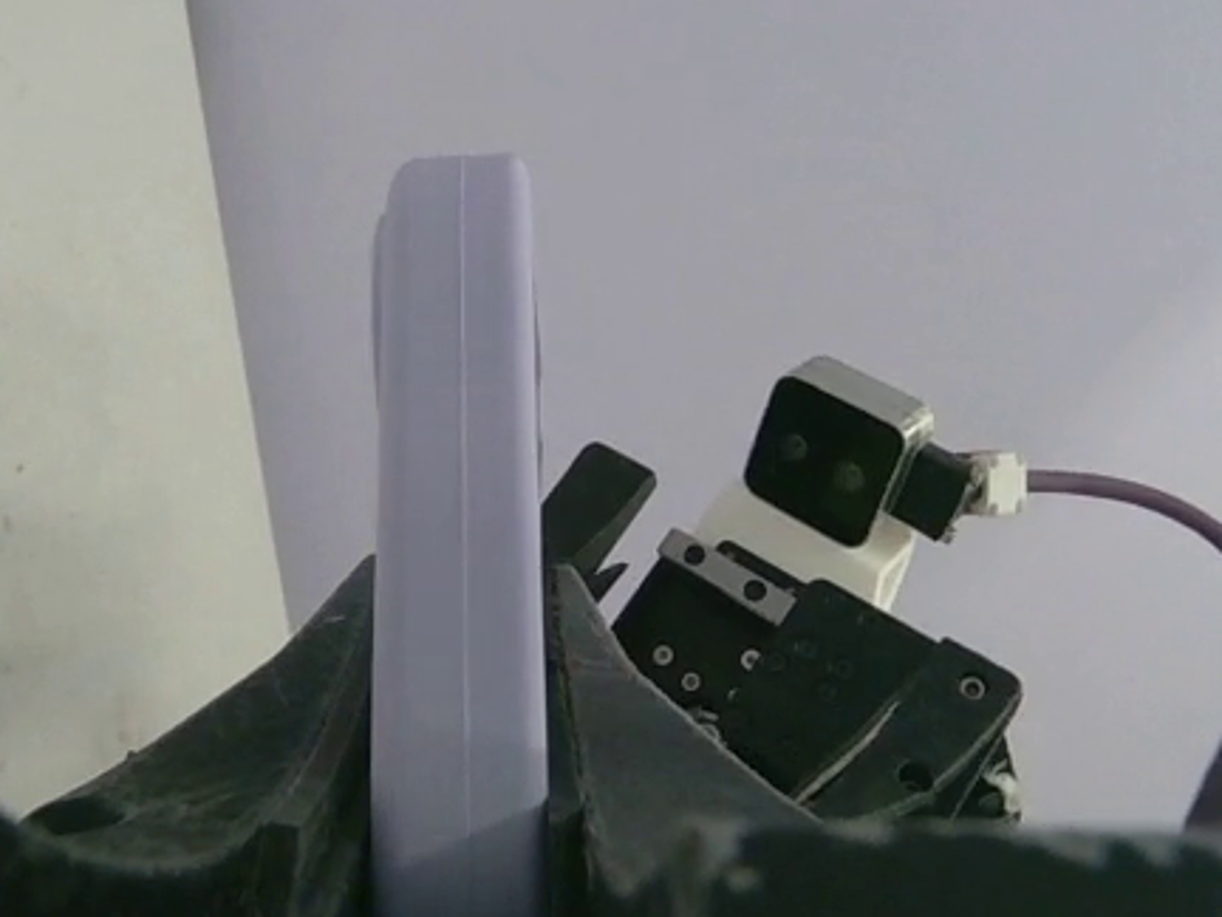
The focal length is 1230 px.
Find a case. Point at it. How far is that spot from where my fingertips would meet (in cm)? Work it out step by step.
Where the fingertips would meet: pixel (477, 584), depth ~ 14.9 cm
Case: pixel (459, 547), depth ~ 9.2 cm
Forward = object depth - fingertip depth = 9.2 - 14.9 = -5.7 cm
Right of the fingertips ~ 0.1 cm
Down from the fingertips ~ -0.9 cm
Straight-line distance = sqrt(forward**2 + right**2 + down**2) = sqrt((-5.7)**2 + 0.1**2 + (-0.9)**2) = 5.8 cm
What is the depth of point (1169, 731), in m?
0.792
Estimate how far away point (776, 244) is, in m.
0.847
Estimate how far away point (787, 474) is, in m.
0.351
